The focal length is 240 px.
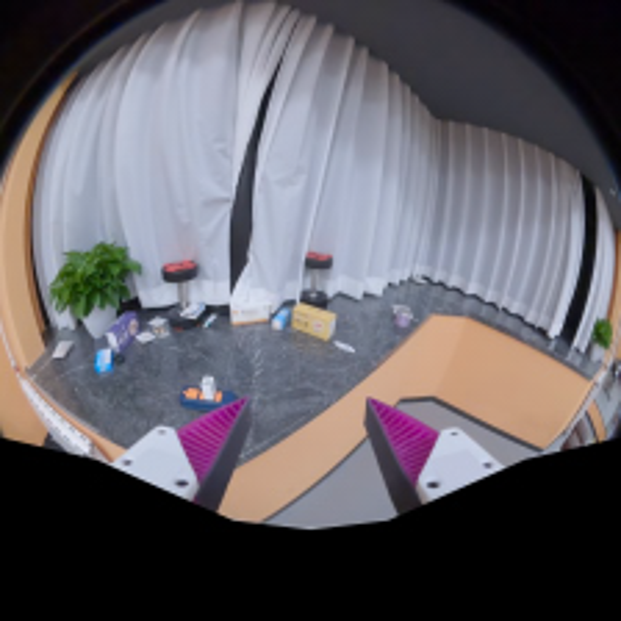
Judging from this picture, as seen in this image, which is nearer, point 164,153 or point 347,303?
point 164,153

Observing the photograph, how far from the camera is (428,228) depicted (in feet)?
5.91

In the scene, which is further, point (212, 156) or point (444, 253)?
point (444, 253)

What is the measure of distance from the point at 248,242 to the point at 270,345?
1.445 feet

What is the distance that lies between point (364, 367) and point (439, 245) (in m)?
1.55

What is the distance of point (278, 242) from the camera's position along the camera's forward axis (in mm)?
984

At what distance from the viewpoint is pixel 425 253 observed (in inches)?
75.84

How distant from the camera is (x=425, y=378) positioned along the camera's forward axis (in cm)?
173.0

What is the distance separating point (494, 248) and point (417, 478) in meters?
2.10

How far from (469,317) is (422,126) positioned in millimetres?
1427

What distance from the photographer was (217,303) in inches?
41.13

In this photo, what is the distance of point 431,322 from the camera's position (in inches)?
58.73

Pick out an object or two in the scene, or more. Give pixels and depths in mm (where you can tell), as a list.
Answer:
- potted plant (95, 278)
- box (314, 322): 997 mm
- grey carpet floor (278, 375): 777 mm

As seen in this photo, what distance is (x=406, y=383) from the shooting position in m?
1.69

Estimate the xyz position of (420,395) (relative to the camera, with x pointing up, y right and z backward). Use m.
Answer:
(-0.724, 0.925, -1.821)

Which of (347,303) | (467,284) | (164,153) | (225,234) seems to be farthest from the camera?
(467,284)

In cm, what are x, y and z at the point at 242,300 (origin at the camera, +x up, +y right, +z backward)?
(4.0, -30.6, -105.8)

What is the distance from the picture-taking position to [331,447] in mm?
1021
